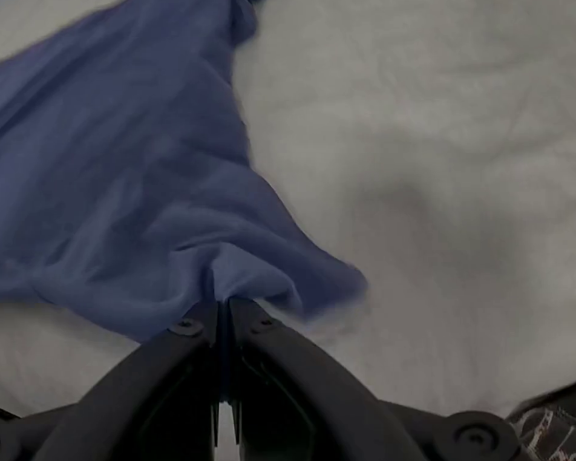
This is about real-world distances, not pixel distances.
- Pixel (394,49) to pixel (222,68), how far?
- Just about 0.148 m.
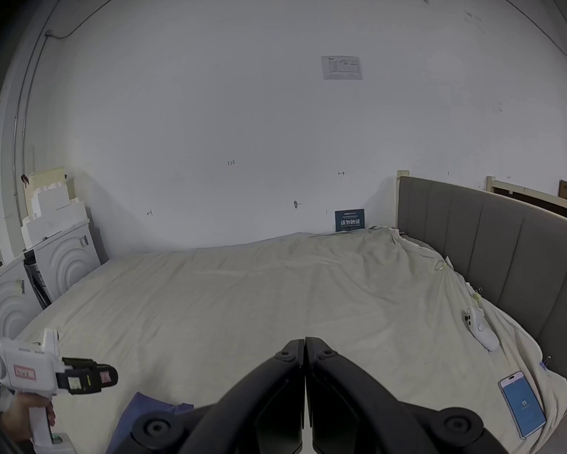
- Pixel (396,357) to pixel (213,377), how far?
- Just about 0.400 m.
